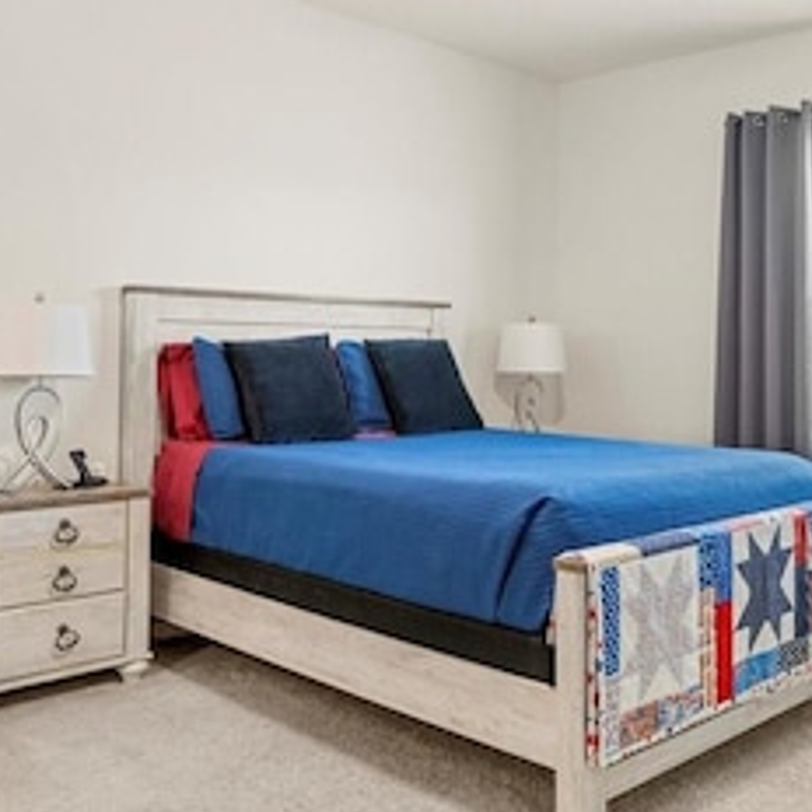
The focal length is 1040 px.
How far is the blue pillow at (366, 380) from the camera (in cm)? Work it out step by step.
Edge pixels: (347, 338), (376, 433)
Physical size ≈ 40.1 cm
Apparent size = √((376 - 347)² + (433 - 338)²) = 99 px
Depth = focal length · physical size / apparent size = 1040 · 40.1 / 99 = 421.3 cm
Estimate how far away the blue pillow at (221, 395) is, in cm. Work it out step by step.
Edge pixels: (207, 338), (226, 440)
Physical size ≈ 37.6 cm
Apparent size = √((226 - 207)² + (440 - 338)²) = 104 px
Depth = focal length · physical size / apparent size = 1040 · 37.6 / 104 = 376.0 cm
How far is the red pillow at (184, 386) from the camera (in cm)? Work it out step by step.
Edge pixels: (166, 342), (189, 442)
Physical size ≈ 37.2 cm
Apparent size = √((189 - 166)² + (442 - 342)²) = 103 px
Depth = focal length · physical size / apparent size = 1040 · 37.2 / 103 = 375.6 cm
